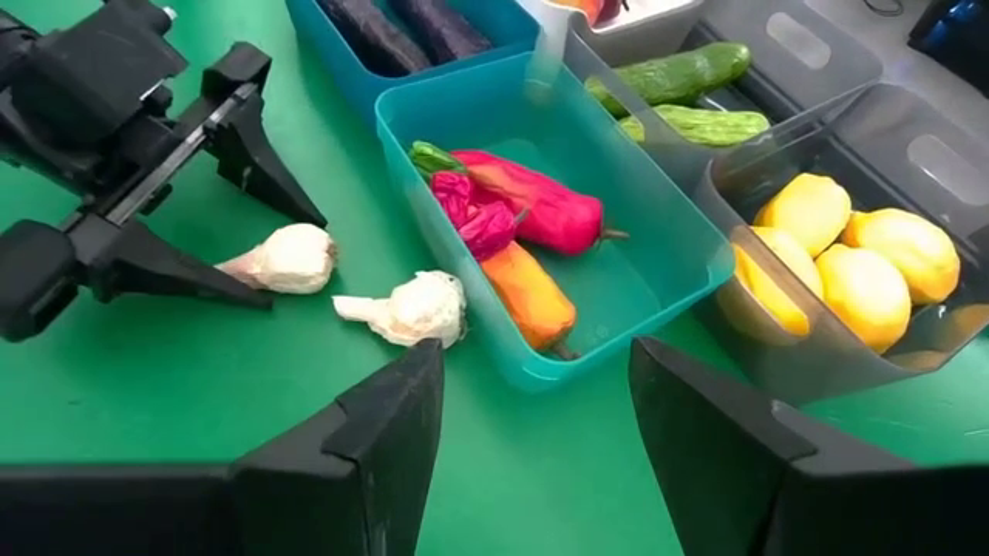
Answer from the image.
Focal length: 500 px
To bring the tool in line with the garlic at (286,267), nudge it left.
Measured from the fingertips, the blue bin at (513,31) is 30.3 cm away.
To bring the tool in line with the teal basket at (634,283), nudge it right.
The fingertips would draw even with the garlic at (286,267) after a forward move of 15.4 cm.
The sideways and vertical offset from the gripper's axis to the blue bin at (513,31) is 0.4 cm right and 9.4 cm up.
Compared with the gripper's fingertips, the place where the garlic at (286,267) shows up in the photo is higher.
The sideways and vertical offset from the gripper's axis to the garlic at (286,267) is 12.0 cm left and 3.2 cm down.
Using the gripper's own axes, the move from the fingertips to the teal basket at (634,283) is 7.8 cm right, 5.7 cm down and 19.7 cm forward.
